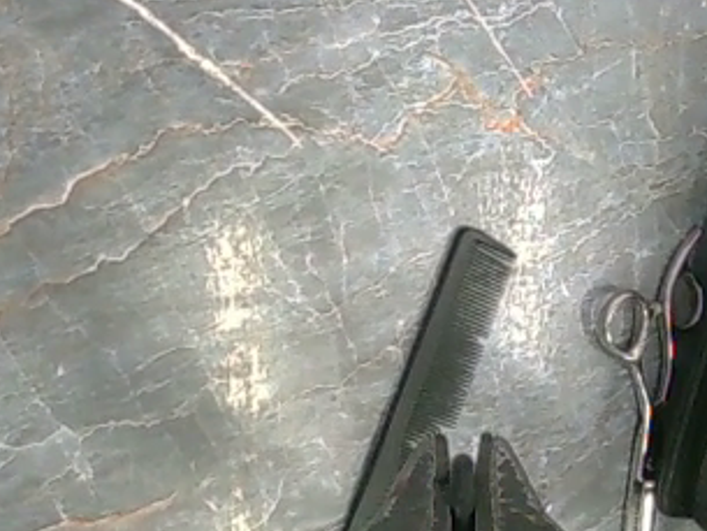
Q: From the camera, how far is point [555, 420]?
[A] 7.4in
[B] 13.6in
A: [B] 13.6in
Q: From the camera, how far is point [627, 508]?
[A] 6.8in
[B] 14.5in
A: [B] 14.5in
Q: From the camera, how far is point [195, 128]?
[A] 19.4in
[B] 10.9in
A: [B] 10.9in
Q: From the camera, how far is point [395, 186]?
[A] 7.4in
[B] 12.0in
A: [B] 12.0in
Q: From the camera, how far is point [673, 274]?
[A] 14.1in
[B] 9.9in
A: [A] 14.1in
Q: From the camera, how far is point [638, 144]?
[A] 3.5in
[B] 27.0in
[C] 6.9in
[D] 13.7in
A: [D] 13.7in
